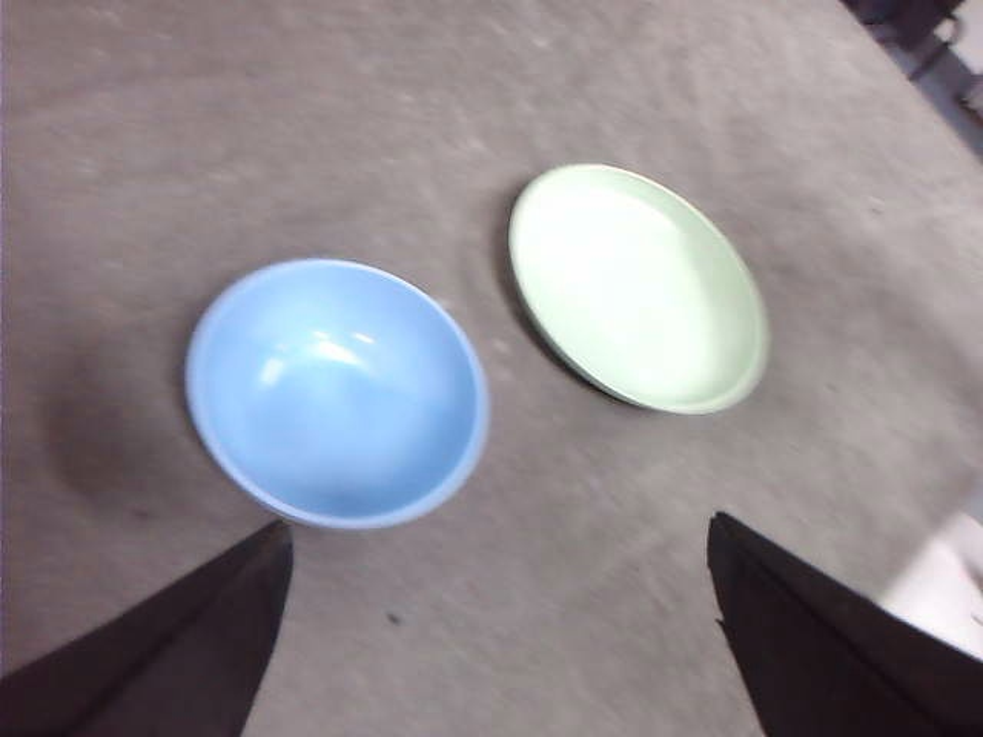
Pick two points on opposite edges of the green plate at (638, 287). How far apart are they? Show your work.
Actual span ≈ 21.0 cm
Edges: (516, 201), (757, 381)
Span in the image = √((757 - 516)² + (381 - 201)²) = 301 px
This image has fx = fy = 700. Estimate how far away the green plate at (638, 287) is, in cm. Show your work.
Depth = focal length × actual span / span in the image = 700 × 21.0 / 301 = 48.8 cm
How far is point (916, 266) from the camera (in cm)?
69.0
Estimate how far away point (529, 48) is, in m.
0.600
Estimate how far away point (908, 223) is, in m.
0.725
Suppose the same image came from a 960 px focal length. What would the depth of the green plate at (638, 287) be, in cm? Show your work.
Depth = focal length × actual span / span in the image = 960 × 21.0 / 301 = 67.0 cm
